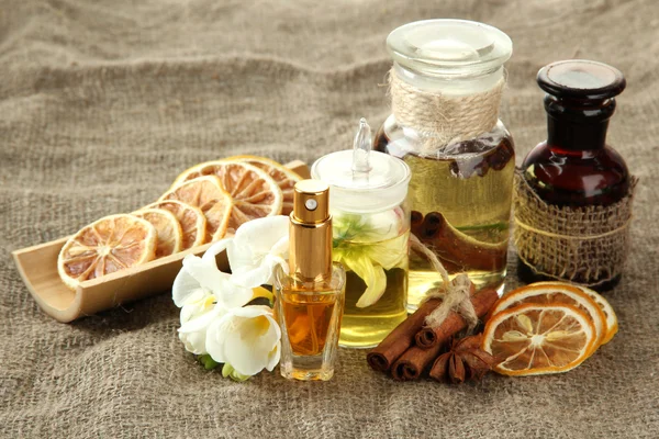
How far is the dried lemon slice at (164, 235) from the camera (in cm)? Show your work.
Edge pixels: (149, 207), (174, 253)
True size ≈ 2.5 cm
Size in the image = √((174 - 149)² + (253 - 207)²) = 52 px
Focal length ≈ 2390 px
Distance = focal length × true size / size in the image = 2390 × 2.5 / 52 = 114.9 cm
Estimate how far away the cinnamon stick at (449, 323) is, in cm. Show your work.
Edge pixels: (416, 345), (474, 290)
True size ≈ 3.6 cm
Size in the image = √((474 - 416)² + (345 - 290)²) = 80 px
Distance = focal length × true size / size in the image = 2390 × 3.6 / 80 = 107.5 cm
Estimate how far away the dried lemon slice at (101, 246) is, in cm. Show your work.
Edge pixels: (57, 265), (155, 229)
True size ≈ 5.0 cm
Size in the image = √((155 - 57)² + (265 - 229)²) = 104 px
Distance = focal length × true size / size in the image = 2390 × 5.0 / 104 = 114.9 cm
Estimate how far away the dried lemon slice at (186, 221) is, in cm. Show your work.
Edge pixels: (160, 200), (197, 246)
True size ≈ 2.9 cm
Size in the image = √((197 - 160)² + (246 - 200)²) = 59 px
Distance = focal length × true size / size in the image = 2390 × 2.9 / 59 = 117.5 cm
